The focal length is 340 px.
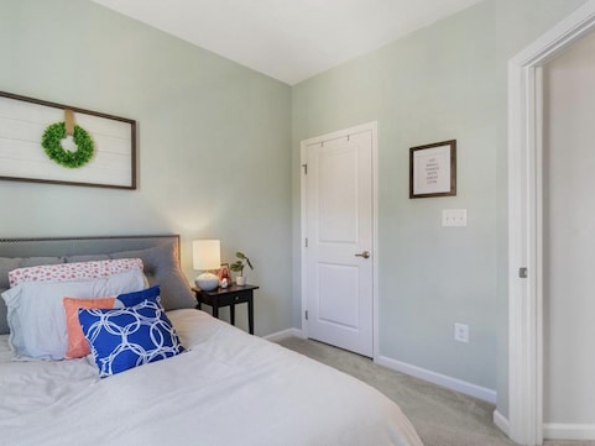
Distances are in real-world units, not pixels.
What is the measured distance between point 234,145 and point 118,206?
1235mm

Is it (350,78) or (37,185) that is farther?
(350,78)

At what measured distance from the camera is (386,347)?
9.68 feet

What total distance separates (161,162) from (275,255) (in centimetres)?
149

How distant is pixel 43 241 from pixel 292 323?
2.49m

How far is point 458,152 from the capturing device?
254 centimetres

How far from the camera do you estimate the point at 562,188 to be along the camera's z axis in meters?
2.02

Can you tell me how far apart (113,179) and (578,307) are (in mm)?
2979

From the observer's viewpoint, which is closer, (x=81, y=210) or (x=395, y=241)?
(x=81, y=210)

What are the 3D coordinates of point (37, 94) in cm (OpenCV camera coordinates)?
(-163, -81, 196)

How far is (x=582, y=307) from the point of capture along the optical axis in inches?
78.6

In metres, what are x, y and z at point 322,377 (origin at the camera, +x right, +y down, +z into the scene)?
(0.08, 0.56, 1.22)

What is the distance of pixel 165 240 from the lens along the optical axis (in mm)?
2476

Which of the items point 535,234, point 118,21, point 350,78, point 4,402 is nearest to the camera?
point 4,402

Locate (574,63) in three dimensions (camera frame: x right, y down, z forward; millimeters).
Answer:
(1525, -887, 2011)

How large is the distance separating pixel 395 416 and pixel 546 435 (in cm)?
148

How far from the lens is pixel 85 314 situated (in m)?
1.32

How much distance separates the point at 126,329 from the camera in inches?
51.9

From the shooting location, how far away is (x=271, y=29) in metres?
2.64

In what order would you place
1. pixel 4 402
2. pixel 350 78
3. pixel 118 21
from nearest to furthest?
1. pixel 4 402
2. pixel 118 21
3. pixel 350 78

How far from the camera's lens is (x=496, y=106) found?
7.61ft

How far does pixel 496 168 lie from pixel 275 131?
2.06m

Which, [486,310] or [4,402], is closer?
[4,402]
